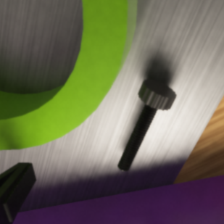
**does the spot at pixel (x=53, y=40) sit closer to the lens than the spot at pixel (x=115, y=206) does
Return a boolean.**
True

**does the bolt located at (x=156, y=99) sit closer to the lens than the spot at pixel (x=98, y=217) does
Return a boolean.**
True

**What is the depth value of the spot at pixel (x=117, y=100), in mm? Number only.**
112

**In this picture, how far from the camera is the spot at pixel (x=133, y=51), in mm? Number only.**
101

